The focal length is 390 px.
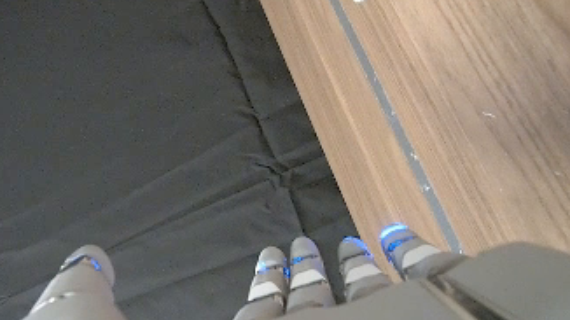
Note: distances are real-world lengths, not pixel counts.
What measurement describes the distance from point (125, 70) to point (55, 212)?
31.8cm

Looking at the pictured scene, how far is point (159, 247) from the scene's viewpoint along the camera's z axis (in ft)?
2.265

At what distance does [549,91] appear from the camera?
180mm

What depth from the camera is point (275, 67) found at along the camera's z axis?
74.7 cm

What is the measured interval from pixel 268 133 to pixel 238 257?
21.1cm

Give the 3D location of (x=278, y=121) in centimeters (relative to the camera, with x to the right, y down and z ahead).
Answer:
(-1.8, -6.0, 71.8)

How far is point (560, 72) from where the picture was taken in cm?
17.3

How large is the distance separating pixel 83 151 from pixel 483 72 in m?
0.765

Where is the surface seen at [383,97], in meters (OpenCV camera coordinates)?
(0.071, -0.043, 0.333)

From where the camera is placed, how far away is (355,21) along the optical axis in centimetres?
33.8

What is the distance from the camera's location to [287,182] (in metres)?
0.686

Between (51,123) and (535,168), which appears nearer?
(535,168)

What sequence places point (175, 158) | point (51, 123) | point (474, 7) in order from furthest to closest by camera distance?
point (51, 123), point (175, 158), point (474, 7)

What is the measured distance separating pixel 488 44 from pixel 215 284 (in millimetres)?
560

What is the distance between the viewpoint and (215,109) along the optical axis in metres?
0.749

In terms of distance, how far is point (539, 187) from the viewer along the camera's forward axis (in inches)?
7.97

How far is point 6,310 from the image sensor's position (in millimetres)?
675

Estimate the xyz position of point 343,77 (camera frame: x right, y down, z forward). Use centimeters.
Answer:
(5.1, -7.0, 40.7)

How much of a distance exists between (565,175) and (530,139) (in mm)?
20

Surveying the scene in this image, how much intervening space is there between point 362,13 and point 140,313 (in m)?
0.591

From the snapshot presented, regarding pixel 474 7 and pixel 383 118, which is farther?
pixel 383 118

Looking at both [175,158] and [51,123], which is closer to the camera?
[175,158]

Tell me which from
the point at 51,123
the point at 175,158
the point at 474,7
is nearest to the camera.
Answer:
the point at 474,7
